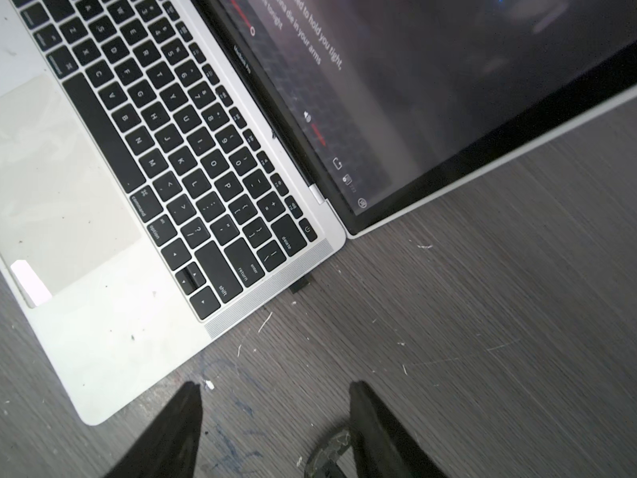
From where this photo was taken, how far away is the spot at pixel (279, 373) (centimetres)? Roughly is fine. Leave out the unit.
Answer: 19
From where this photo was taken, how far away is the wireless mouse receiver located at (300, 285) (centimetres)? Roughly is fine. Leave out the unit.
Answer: 20
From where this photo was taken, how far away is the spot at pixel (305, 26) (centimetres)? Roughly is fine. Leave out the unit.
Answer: 15
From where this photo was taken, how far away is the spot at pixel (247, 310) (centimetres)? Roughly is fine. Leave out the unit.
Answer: 18
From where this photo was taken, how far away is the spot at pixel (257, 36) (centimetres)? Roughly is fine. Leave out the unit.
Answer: 18
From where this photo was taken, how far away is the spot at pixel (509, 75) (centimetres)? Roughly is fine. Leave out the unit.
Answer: 10
